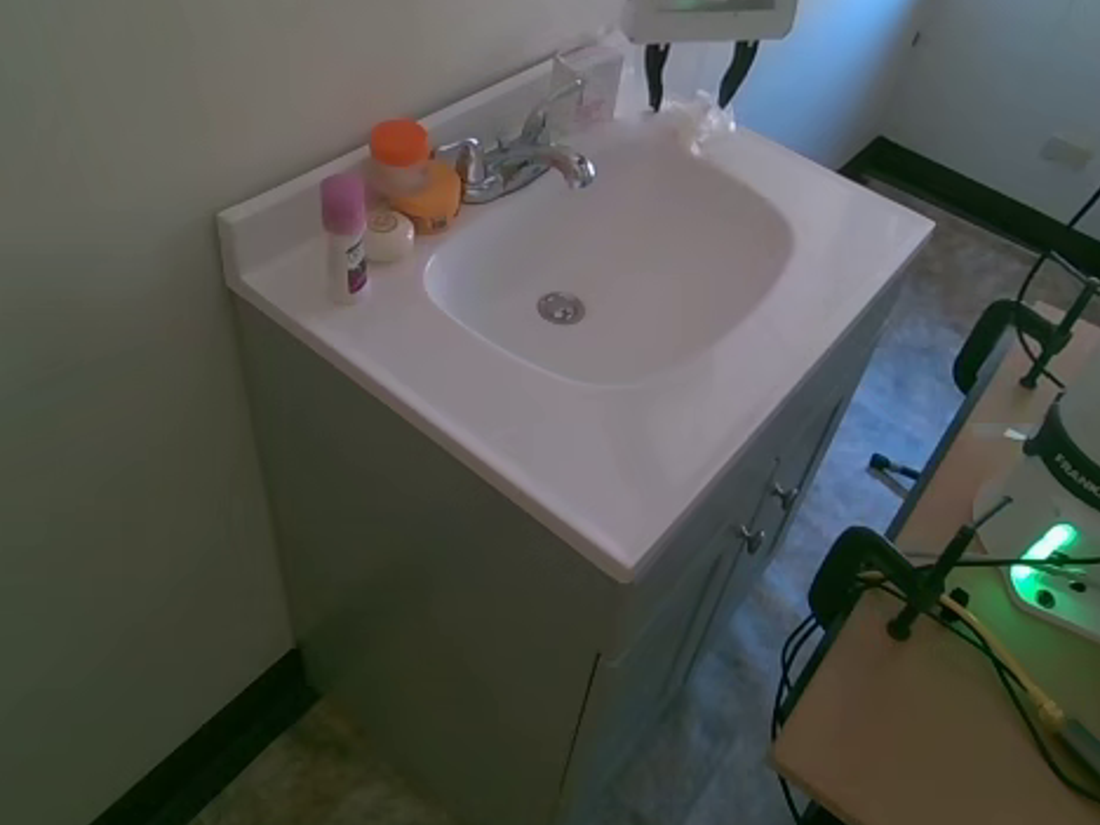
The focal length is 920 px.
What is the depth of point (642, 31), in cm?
101.4
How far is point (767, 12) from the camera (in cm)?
103.6
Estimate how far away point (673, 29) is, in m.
1.021
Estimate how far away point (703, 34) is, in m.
1.036
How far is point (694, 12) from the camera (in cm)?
101.3
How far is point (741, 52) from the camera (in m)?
1.076
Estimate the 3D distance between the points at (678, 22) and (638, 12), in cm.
5.0
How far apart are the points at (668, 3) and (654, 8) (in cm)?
1.6
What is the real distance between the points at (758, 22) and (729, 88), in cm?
9.2
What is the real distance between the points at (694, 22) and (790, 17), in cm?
11.4
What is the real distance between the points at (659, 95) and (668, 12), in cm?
11.1
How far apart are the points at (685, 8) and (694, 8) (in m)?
0.011
